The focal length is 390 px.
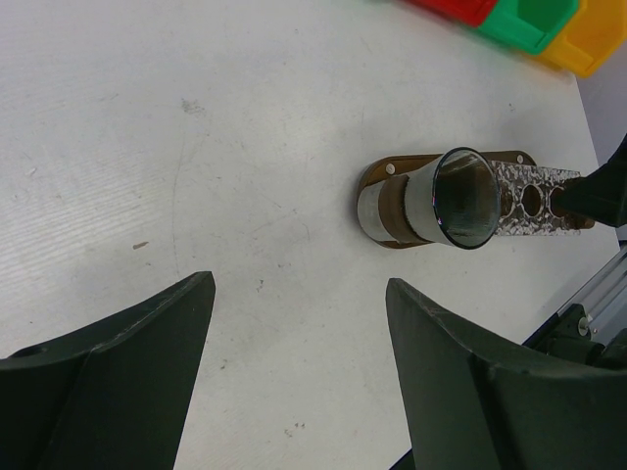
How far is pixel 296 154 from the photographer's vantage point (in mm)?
388

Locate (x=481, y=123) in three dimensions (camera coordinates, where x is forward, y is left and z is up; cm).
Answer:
(51.8, -23.0, 15.6)

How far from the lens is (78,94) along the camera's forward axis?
0.986 feet

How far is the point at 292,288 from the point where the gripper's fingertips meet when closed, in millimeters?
238

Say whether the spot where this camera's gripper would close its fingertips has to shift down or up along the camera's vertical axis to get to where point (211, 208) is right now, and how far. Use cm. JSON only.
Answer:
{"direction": "up", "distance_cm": 4.5}

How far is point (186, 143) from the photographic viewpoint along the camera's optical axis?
338 mm

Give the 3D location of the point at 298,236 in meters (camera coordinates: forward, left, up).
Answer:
(0.388, 0.013, 0.003)

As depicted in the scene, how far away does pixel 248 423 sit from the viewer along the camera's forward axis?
1.189 ft

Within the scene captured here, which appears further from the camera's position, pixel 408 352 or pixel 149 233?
pixel 149 233

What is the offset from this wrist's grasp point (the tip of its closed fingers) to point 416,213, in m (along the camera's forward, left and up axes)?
(0.161, -0.090, 0.038)

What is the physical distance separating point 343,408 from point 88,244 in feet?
0.974

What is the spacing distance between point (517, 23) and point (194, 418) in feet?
1.928

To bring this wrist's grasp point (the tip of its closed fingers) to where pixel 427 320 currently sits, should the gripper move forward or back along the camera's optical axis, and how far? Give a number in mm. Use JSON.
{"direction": "back", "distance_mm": 51}

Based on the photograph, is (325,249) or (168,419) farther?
(325,249)

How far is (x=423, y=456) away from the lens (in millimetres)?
101

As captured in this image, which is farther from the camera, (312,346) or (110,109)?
(312,346)

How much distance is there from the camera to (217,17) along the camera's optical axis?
35.3 cm

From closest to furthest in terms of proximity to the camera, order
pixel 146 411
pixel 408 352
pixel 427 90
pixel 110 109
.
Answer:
pixel 146 411
pixel 408 352
pixel 110 109
pixel 427 90

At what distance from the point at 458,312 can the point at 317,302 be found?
8.17 inches

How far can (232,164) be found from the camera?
1.173 ft

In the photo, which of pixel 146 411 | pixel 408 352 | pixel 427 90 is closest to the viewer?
pixel 146 411

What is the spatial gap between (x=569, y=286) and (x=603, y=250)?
119mm

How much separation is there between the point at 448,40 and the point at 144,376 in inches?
21.16

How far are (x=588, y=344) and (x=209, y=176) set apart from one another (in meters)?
0.543

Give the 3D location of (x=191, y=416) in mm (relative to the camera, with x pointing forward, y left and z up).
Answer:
(338, 106, -157)

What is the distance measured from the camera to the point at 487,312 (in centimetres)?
52.0

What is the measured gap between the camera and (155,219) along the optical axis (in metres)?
0.326
